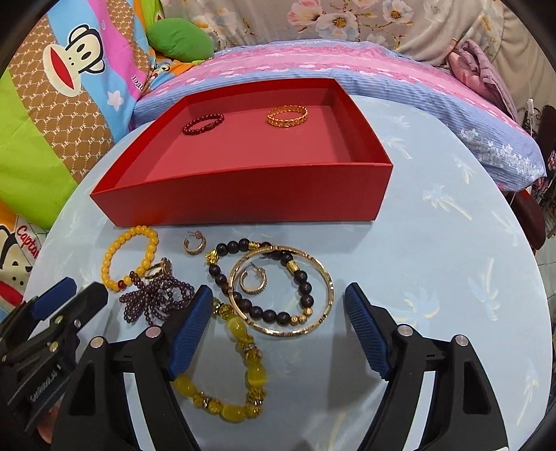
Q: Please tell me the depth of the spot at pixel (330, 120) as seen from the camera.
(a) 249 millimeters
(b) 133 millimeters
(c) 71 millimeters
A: (a)
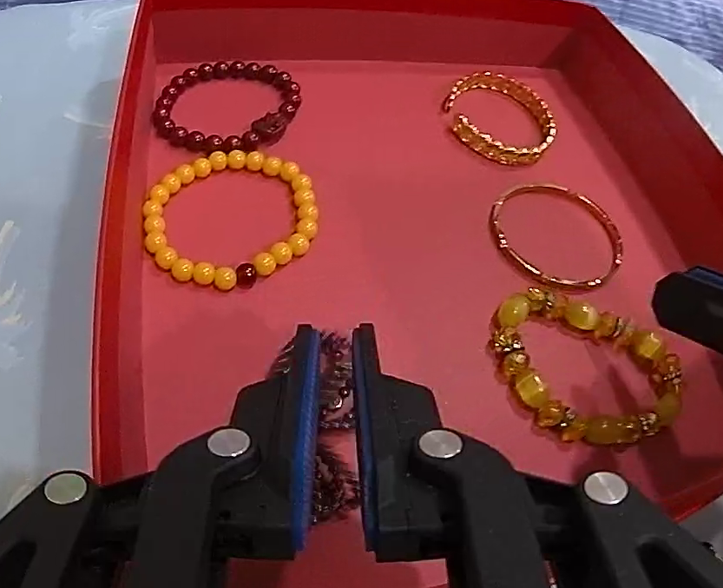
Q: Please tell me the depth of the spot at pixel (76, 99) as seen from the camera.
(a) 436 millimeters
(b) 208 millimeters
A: (b)
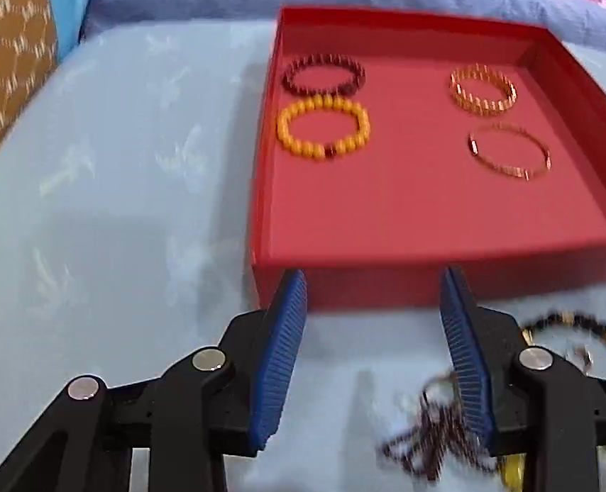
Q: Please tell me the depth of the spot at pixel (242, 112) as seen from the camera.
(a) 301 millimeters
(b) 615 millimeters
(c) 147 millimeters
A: (a)
